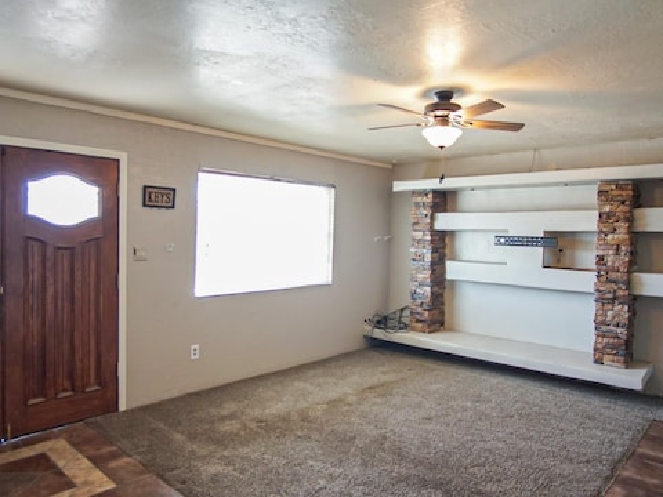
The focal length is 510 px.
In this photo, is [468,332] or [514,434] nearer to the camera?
[514,434]

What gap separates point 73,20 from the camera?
232 centimetres

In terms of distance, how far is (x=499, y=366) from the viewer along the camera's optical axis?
5.66 metres

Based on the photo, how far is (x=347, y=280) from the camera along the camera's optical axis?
20.5 feet

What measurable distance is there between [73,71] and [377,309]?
15.2 ft

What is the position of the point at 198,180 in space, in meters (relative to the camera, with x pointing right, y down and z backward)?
(-1.22, -0.63, -4.68)

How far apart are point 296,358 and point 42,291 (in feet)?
8.89

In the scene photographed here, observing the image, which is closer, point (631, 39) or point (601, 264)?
point (631, 39)

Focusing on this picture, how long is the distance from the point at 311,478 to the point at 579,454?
187cm

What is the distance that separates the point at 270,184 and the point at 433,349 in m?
2.64

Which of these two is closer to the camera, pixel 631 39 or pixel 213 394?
pixel 631 39

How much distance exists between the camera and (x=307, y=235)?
5850mm

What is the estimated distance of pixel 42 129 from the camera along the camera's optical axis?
147 inches

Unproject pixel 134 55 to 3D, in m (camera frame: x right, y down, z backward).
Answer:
(-1.07, -1.05, -2.78)

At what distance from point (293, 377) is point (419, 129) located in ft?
8.99

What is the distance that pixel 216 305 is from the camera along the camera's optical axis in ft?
16.0

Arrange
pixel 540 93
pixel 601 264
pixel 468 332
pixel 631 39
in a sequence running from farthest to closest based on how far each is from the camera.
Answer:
1. pixel 468 332
2. pixel 601 264
3. pixel 540 93
4. pixel 631 39

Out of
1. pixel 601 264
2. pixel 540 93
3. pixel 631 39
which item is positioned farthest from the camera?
pixel 601 264

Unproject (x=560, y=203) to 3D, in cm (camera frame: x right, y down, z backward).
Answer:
(243, -48, -535)

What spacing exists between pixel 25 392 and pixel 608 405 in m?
4.76

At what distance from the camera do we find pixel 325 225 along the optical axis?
238 inches

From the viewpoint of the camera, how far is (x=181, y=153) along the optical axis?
14.9 feet

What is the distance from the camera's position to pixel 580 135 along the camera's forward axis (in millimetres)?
4687
